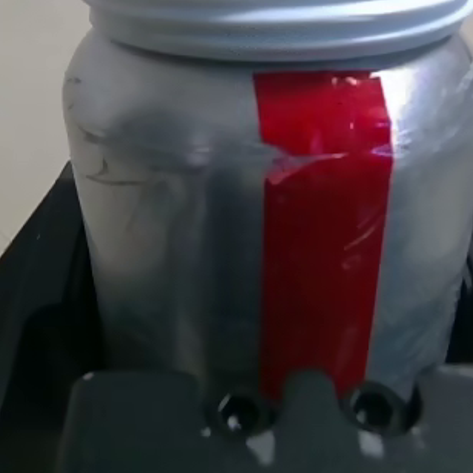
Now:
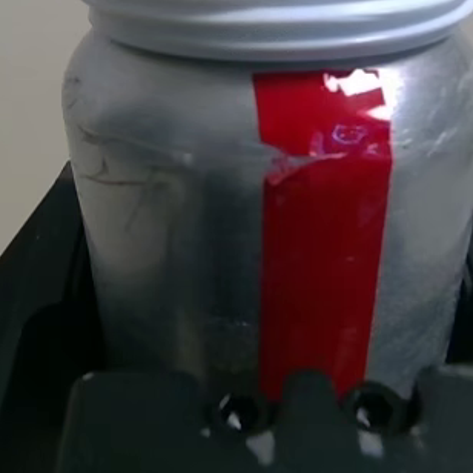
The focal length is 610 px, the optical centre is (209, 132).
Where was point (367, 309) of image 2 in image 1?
on the gripper
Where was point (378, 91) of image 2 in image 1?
moved
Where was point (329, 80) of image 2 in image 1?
moved
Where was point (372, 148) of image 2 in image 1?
moved
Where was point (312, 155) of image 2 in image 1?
moved
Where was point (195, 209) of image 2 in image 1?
on the gripper
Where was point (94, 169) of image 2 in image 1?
on the gripper
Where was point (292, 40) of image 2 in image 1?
moved
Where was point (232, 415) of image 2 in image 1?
on the gripper
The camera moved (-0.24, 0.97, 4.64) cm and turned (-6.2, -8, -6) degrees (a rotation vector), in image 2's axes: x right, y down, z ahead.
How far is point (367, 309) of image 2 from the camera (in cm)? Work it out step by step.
Match in image 1: it moves with the camera, so can't triangulate
Estimated depth ≈ 7.1 cm
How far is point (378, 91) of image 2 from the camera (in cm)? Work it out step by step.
Match in image 1: it moved, so can't triangulate
Estimated depth ≈ 6.5 cm
